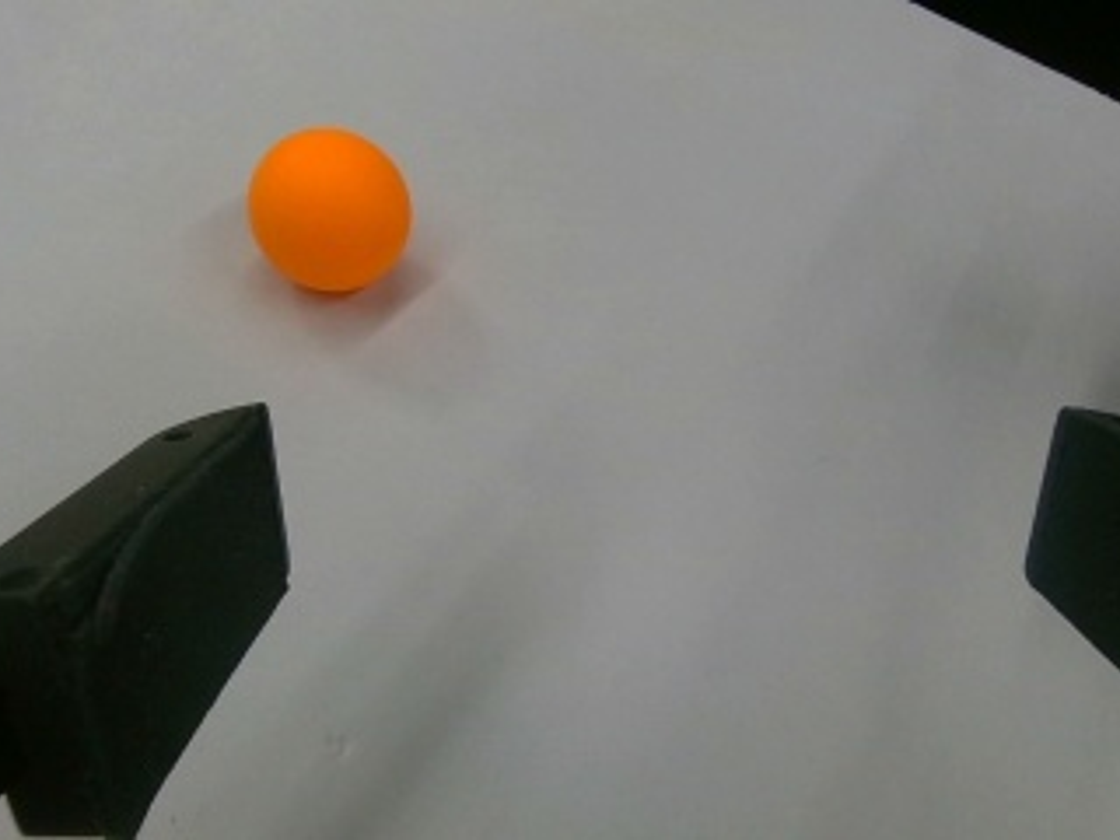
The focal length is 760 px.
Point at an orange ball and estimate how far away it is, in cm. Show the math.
Location: (330, 190)
Endpoints: (272, 151), (388, 267)
Span in the image = √((388 - 272)² + (267 - 151)²) = 164 px
Actual span ≈ 3.8 cm
Depth = focal length · actual span / span in the image = 760 · 3.8 / 164 = 17.6 cm
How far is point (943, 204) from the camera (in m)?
0.278
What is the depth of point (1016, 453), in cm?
22.2
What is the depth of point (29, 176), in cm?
20.6
